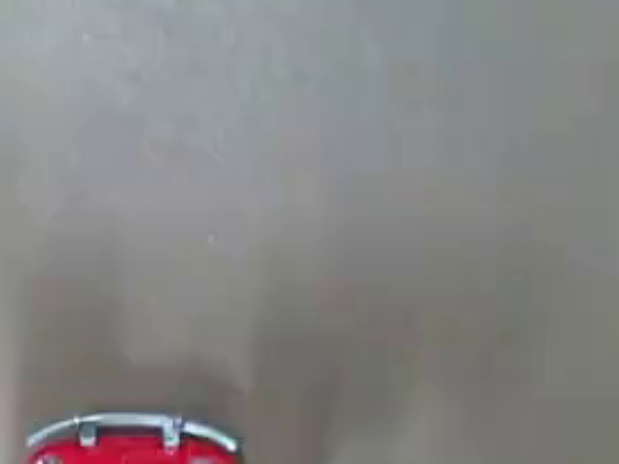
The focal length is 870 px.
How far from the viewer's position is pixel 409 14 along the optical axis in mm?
179

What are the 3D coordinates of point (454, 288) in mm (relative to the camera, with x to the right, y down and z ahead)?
(29, 12, 181)

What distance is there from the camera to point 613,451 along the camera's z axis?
0.605 ft

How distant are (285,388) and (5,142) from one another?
0.253ft

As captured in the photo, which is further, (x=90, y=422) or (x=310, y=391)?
(x=310, y=391)

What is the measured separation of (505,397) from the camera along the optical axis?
18.2 cm

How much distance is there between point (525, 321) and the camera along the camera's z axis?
7.18 inches

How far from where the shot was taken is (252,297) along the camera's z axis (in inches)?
7.01

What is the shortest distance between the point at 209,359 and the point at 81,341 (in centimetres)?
2.7

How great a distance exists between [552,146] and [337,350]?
0.058m

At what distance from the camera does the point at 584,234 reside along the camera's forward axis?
0.183m

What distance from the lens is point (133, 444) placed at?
14.5cm

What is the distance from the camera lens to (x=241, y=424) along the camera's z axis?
179mm

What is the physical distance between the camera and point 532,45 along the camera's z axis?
0.592 ft

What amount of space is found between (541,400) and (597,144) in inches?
2.05

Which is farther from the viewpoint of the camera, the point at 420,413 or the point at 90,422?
the point at 420,413

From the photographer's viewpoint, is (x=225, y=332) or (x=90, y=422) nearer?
(x=90, y=422)

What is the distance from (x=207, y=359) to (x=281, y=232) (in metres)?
0.030

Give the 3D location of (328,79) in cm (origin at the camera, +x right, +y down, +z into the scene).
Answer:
(0.3, -3.0, 17.8)

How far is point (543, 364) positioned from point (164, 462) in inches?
3.26

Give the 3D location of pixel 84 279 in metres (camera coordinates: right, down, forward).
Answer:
(-0.047, 0.010, 0.175)
